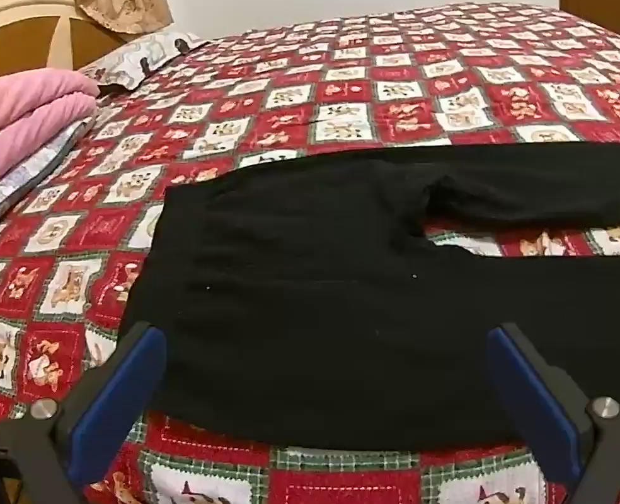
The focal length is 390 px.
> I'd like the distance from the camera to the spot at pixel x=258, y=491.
21.4 centimetres
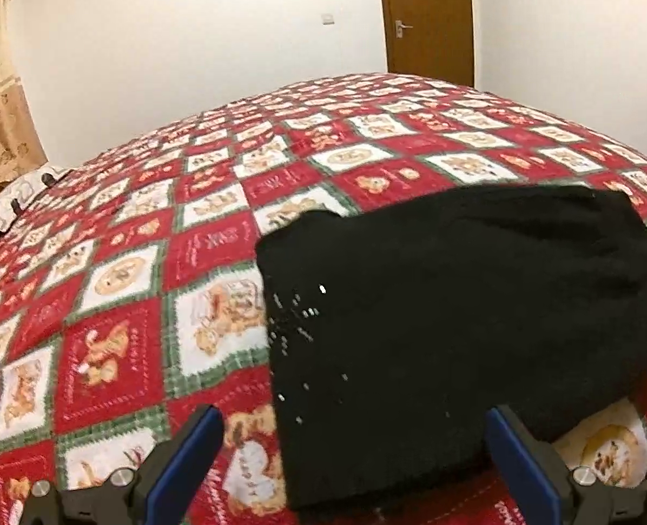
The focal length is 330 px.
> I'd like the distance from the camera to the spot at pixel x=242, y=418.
14.2 centimetres
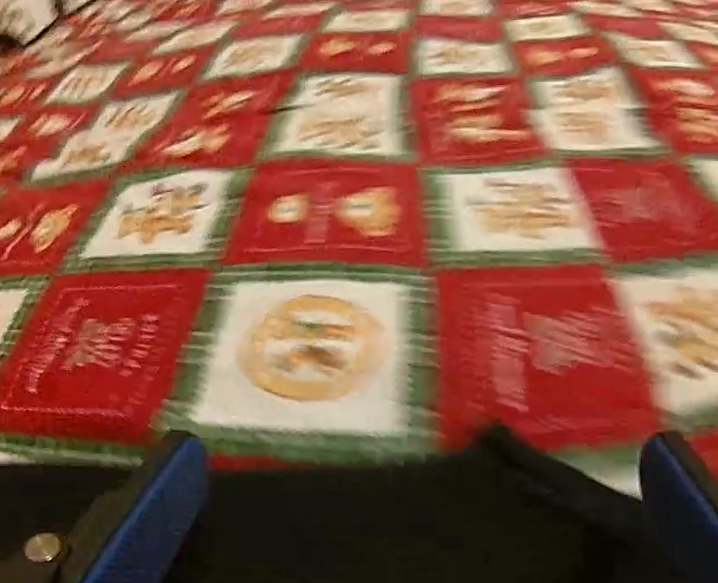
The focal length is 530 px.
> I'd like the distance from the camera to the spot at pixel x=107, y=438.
17.4 centimetres
